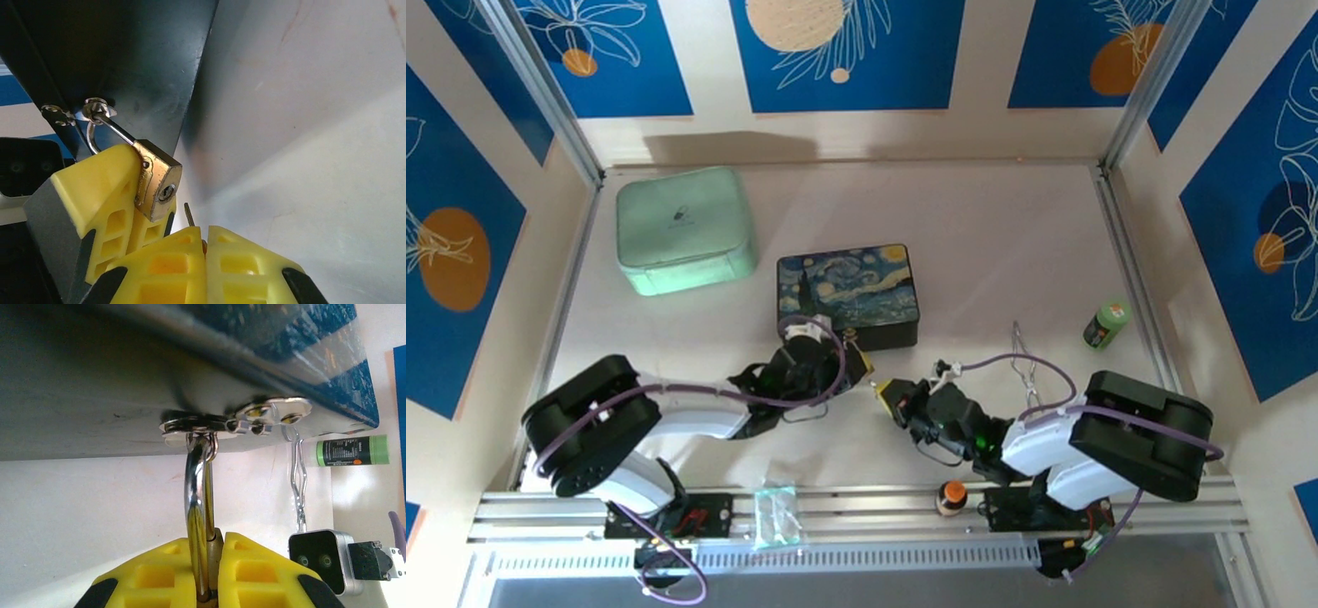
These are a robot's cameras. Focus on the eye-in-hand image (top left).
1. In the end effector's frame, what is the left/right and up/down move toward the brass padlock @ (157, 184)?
left 2.1 cm, up 1.0 cm
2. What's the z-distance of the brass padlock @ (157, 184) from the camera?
11.0 cm
